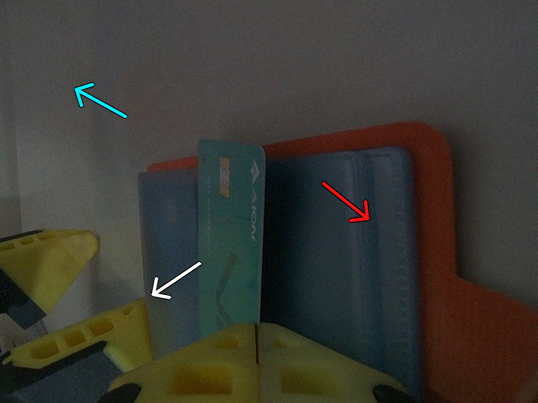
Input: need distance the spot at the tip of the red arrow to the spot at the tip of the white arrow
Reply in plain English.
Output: Between the spot at the tip of the red arrow and the spot at the tip of the white arrow, the distance is 11.0 cm.
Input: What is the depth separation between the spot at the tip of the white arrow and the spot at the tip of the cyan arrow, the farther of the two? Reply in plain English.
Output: Measured from the camera, the spot at the tip of the cyan arrow sits behind the spot at the tip of the white arrow by 11.8 cm.
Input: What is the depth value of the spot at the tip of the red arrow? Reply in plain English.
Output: The z-distance from the camera to the spot at the tip of the red arrow is 7.7 cm.
